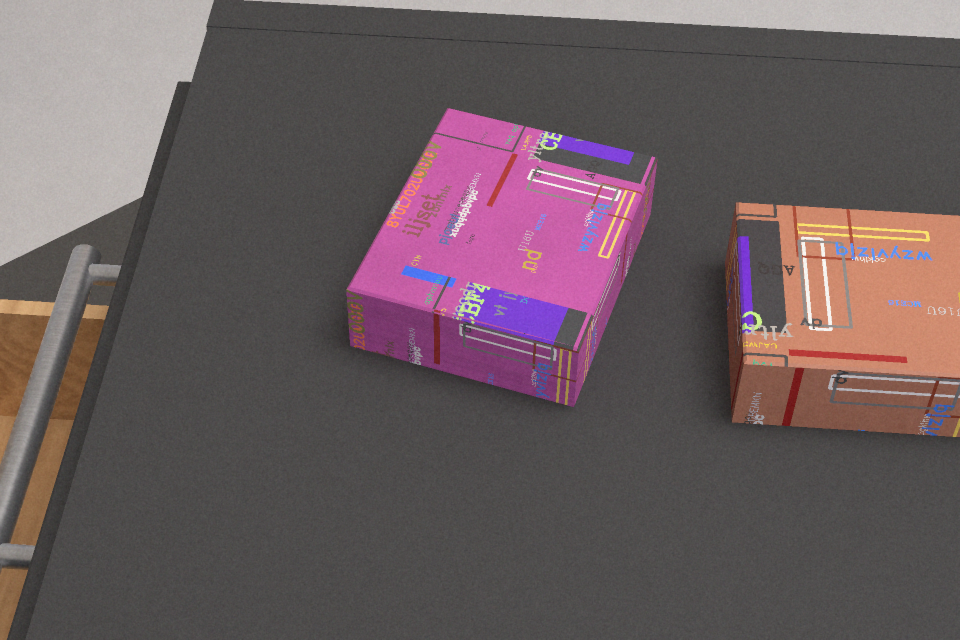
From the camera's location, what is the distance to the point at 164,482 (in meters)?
0.46

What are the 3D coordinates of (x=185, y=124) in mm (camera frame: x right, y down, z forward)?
(-102, -68, 560)

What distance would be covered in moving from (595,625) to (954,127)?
0.24 metres

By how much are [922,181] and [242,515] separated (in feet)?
0.84

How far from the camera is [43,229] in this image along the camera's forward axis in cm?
201.5

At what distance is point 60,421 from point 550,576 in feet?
1.24

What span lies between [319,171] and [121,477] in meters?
0.14

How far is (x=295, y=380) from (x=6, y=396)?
304mm

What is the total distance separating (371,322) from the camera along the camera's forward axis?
1.572 feet

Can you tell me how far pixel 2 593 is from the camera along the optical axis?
2.246ft

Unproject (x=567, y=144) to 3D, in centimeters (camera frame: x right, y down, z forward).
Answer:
(2.8, -5.6, 51.6)

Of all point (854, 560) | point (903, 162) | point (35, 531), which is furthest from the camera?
point (35, 531)

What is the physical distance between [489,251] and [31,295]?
0.57 meters

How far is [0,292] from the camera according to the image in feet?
3.22

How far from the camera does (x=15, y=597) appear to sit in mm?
683

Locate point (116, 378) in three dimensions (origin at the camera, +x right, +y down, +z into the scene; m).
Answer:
(-0.109, 0.018, 0.482)

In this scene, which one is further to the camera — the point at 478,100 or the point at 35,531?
the point at 35,531

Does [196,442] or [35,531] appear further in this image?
[35,531]

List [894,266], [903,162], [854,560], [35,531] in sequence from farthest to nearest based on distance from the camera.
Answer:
[35,531]
[903,162]
[894,266]
[854,560]

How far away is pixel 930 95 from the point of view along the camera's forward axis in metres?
0.58

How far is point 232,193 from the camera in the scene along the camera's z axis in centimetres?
53.7

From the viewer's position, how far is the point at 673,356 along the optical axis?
0.49 metres

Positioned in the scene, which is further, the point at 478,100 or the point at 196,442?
the point at 478,100
